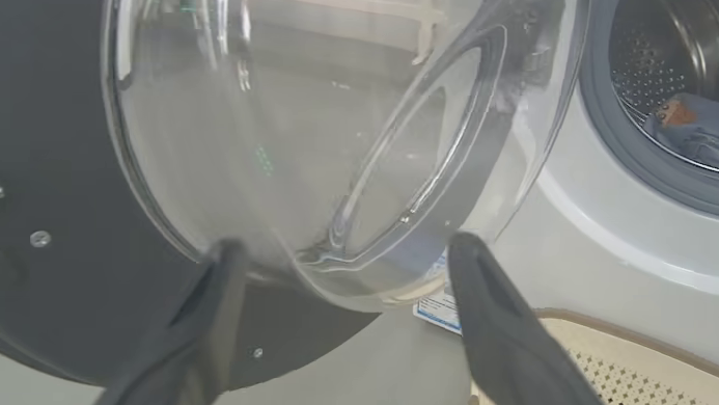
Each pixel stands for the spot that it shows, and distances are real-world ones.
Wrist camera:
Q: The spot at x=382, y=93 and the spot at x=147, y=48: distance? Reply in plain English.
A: The distance separating the spot at x=382, y=93 and the spot at x=147, y=48 is roughly 0.102 m.
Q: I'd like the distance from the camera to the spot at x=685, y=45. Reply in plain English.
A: The spot at x=685, y=45 appears at a camera distance of 0.675 m.
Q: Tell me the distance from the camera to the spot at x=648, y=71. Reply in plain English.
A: In this image, the depth of the spot at x=648, y=71 is roughly 0.706 m.
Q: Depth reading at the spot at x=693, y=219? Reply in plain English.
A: Measured from the camera, the spot at x=693, y=219 is 0.473 m away.
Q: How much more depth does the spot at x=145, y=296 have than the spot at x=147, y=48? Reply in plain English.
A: The depth of the spot at x=145, y=296 minus the depth of the spot at x=147, y=48 comes out to 0.055 m.
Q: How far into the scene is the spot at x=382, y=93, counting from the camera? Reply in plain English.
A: The estimated depth of the spot at x=382, y=93 from the camera is 0.231 m.
